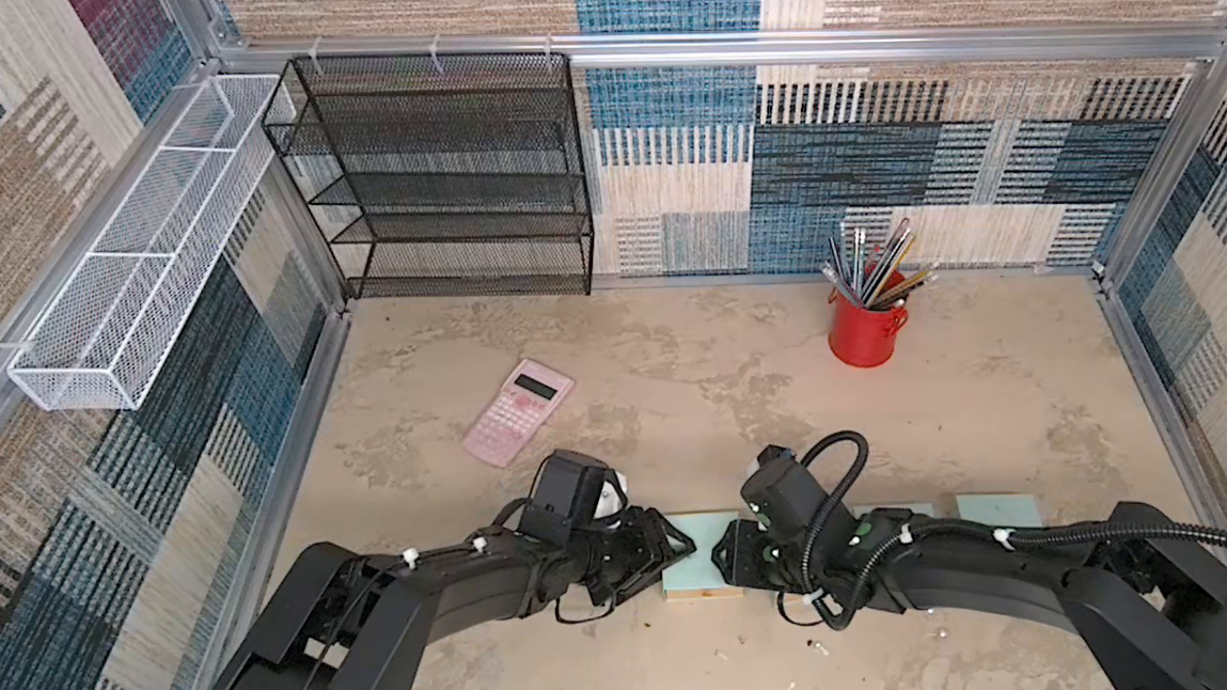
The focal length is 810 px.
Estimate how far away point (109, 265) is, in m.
0.740
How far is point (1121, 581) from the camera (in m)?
0.525
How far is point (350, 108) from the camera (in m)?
1.039
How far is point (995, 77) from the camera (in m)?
1.022
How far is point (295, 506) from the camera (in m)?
1.003
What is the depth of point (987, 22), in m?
0.962
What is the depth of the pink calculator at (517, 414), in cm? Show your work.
Edges: (482, 460), (552, 367)
Physical span ≈ 15.7 cm
Span in the image = sqrt((552 - 482)^2 + (460 - 367)^2) = 116 px
Distance from the camera = focal length * physical span / span in the image = 810 * 15.7 / 116 = 109.6 cm
